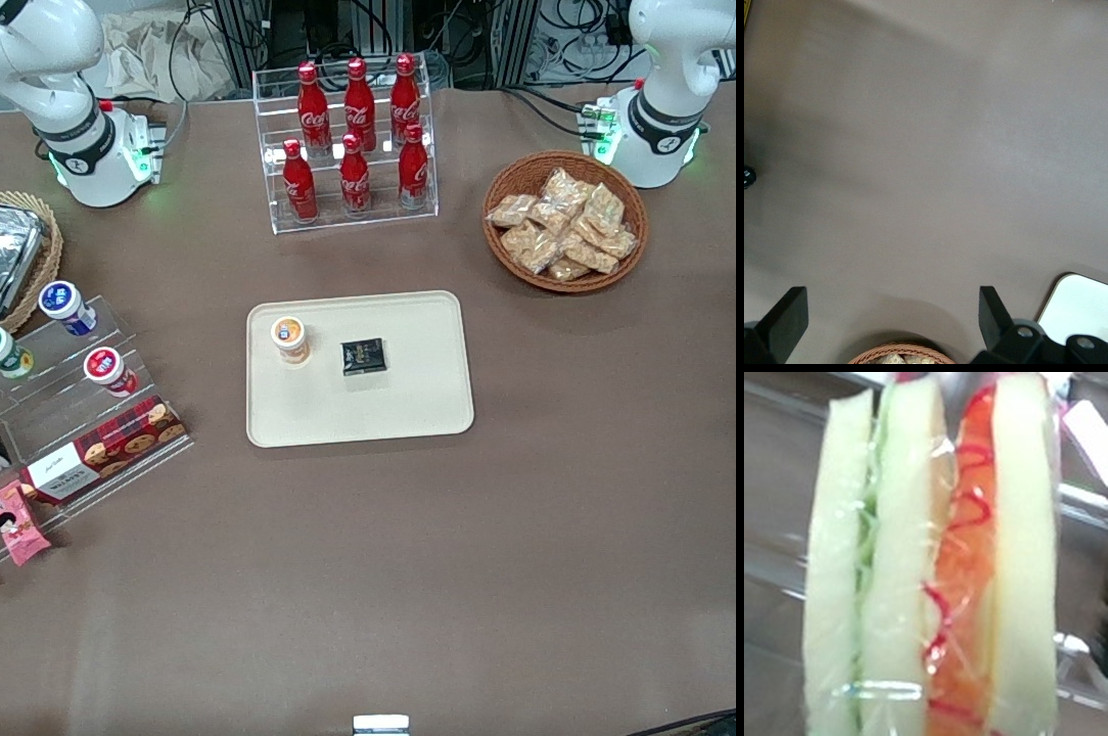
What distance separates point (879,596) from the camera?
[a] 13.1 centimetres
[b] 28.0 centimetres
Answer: a
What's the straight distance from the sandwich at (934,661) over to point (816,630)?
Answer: 2.2 centimetres
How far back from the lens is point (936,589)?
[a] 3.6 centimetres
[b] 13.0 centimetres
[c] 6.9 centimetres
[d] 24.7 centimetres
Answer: b
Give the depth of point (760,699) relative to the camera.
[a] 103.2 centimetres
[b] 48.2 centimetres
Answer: b
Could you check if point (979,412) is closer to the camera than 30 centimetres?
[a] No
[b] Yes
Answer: b
